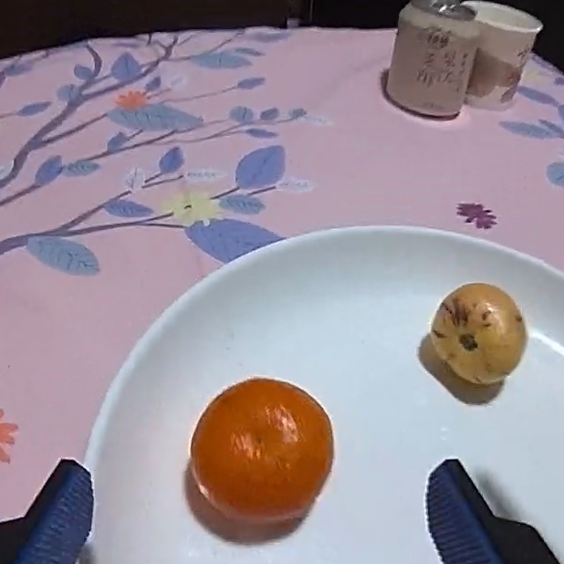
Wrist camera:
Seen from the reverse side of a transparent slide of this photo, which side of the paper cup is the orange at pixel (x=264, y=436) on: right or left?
right
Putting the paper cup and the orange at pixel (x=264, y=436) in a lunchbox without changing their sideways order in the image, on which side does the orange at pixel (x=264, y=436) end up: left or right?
left
